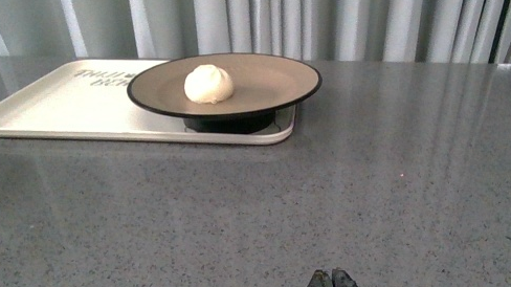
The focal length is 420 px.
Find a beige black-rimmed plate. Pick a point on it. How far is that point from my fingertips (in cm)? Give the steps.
Where the fingertips would meet: at (318, 281), depth ≈ 10.0 cm
Beige black-rimmed plate: at (270, 83), depth ≈ 54.7 cm
Forward = object depth - fingertip depth = 54.7 - 10.0 = 44.7 cm
Right of the fingertips ≈ -2.8 cm
Down from the fingertips ≈ -15.9 cm
Total distance = √(forward² + right² + down²) = √(44.7² + (-2.8)² + (-15.9)²) = 47.5 cm
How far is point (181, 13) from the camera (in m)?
0.74
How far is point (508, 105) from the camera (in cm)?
56.3
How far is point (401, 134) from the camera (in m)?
0.49
